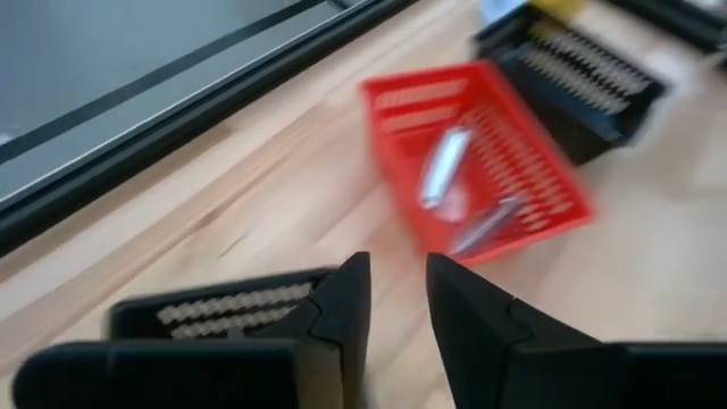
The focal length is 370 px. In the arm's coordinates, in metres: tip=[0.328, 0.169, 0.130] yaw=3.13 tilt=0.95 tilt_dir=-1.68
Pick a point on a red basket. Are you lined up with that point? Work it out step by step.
Red basket: pixel (425, 101)
Where the gripper would land if lowered vertically: (353, 365)
Gap right in the picture: about 0.051 m
Gap up in the picture: about 0.195 m
Picture right, in the arm's axes = (cos(yaw), sin(yaw)) = (cos(3.13), sin(3.13)) = (-1.000, 0.012)
Picture up, in the arm's axes = (-sin(yaw), cos(yaw)) = (-0.012, -1.000)
Move = gap right * picture right + gap up * picture up = 0.051 * (-1.000, 0.012) + 0.195 * (-0.012, -1.000) = (-0.053, -0.194) m
Goal = tip + move = (0.328, 0.169) + (-0.053, -0.194) = (0.275, -0.025) m
Length of the move = sqrt((-0.053)^2 + (-0.194)^2) = 0.201 m
Lined up (within 0.02 m)? 0.201 >= 0.02, so no
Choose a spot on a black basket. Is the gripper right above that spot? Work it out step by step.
Black basket: pixel (588, 94)
Where the gripper would land if lowered vertically: (353, 365)
Gap right in the picture: about 0.229 m
Gap up in the picture: about 0.254 m
Picture right, in the arm's axes = (cos(yaw), sin(yaw)) = (cos(3.13), sin(3.13)) = (-1.000, 0.012)
Picture up, in the arm's axes = (-sin(yaw), cos(yaw)) = (-0.012, -1.000)
Move = gap right * picture right + gap up * picture up = 0.229 * (-1.000, 0.012) + 0.254 * (-0.012, -1.000) = (-0.232, -0.251) m
Goal = tip + move = (0.328, 0.169) + (-0.232, -0.251) = (0.096, -0.082) m
Length of the move = sqrt((-0.232)^2 + (-0.251)^2) = 0.342 m
Lined up (within 0.02 m)? 0.342 >= 0.02, so no
